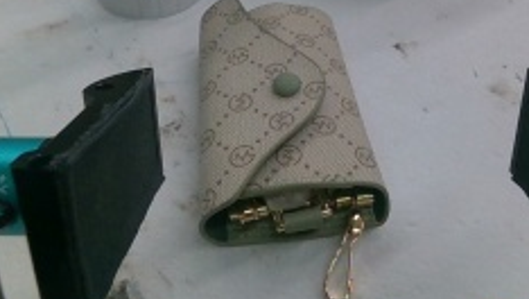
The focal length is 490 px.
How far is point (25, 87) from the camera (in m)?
0.22
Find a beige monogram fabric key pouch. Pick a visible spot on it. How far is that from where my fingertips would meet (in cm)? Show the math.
Where the fingertips would meet: at (335, 125), depth ≈ 11.4 cm
Beige monogram fabric key pouch: at (292, 177), depth ≈ 15.6 cm
Forward = object depth − fingertip depth = 15.6 − 11.4 = 4.2 cm
Right of the fingertips ≈ -1.0 cm
Down from the fingertips ≈ 1.9 cm
Total distance = √(forward² + right² + down²) = √(4.2² + (-1.0)² + 1.9²) = 4.7 cm
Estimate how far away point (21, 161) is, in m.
0.07
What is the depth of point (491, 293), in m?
0.16
